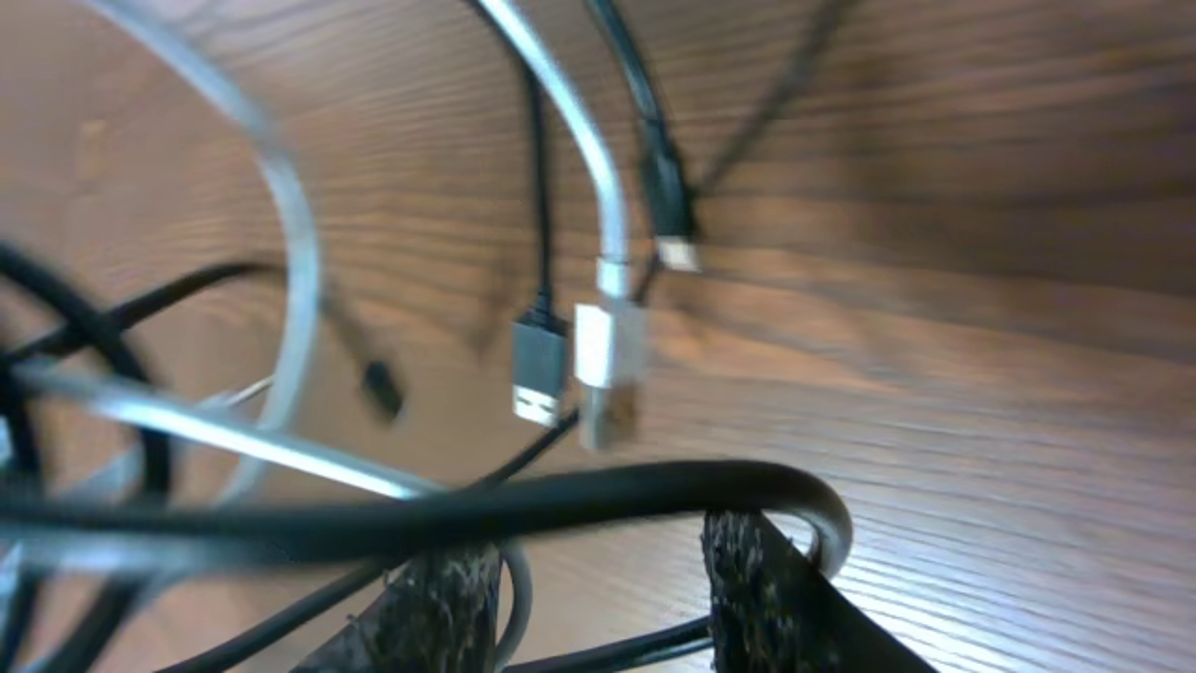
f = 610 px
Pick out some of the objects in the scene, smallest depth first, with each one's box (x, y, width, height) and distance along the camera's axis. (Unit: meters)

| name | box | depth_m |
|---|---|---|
| black USB cable | [7, 260, 399, 161] | 0.319 |
| white USB cable | [82, 0, 239, 501] | 0.378 |

